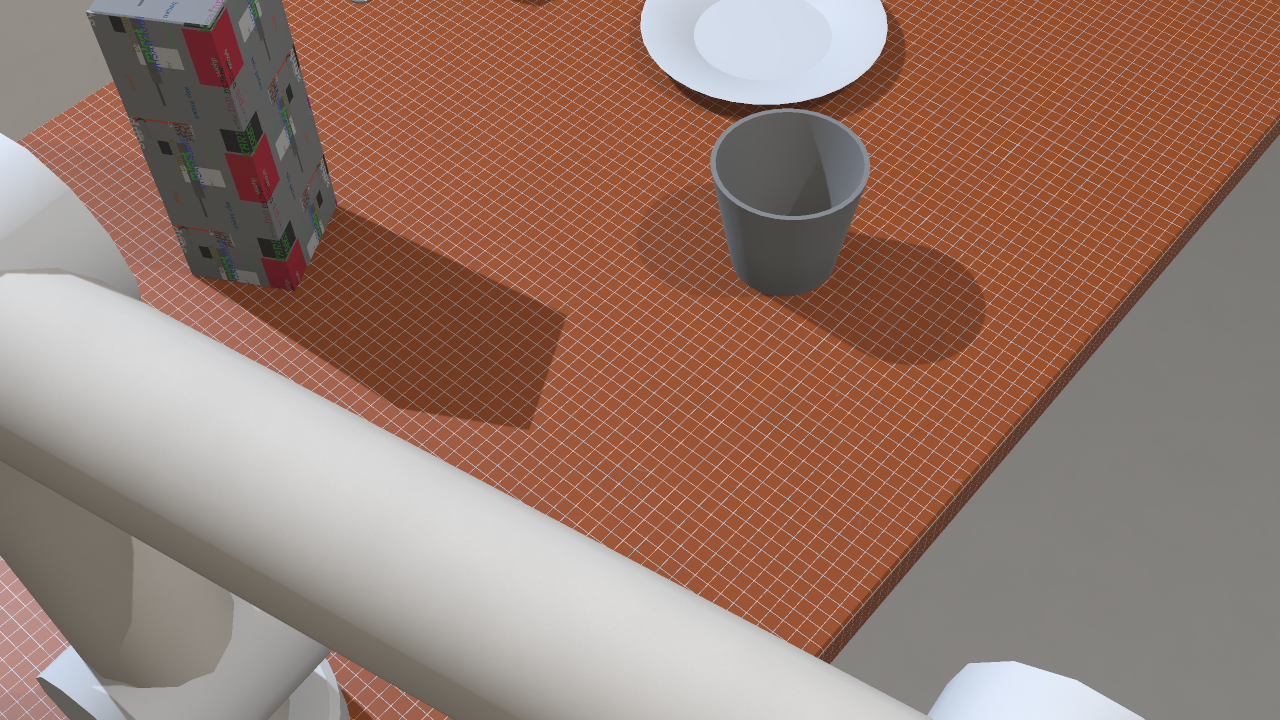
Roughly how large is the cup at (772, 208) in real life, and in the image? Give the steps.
Real span ≈ 10.5 cm
Edges: (744, 282), (810, 111)
Span in the image = √((810 − 744)² + (282 − 111)²) = 183 px
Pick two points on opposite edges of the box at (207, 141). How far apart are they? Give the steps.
Real span ≈ 9.8 cm
Edges: (145, 158), (312, 113)
Span in the image = √((312 − 145)² + (158 − 113)²) = 173 px
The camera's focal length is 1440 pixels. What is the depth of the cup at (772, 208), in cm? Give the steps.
Depth = focal length × real span ÷ span in the image = 1440 × 10.5 ÷ 183 = 82.6 cm
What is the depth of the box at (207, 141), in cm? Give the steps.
Depth = focal length × real span ÷ span in the image = 1440 × 9.8 ÷ 173 = 81.6 cm
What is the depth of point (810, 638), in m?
0.71
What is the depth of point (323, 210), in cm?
88.5
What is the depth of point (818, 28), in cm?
99.4
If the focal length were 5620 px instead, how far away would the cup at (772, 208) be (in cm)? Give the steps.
Depth = focal length × real span ÷ span in the image = 5620 × 10.5 ÷ 183 = 322.5 cm
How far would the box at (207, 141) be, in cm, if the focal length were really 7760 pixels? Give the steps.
Depth = focal length × real span ÷ span in the image = 7760 × 9.8 ÷ 173 = 439.6 cm
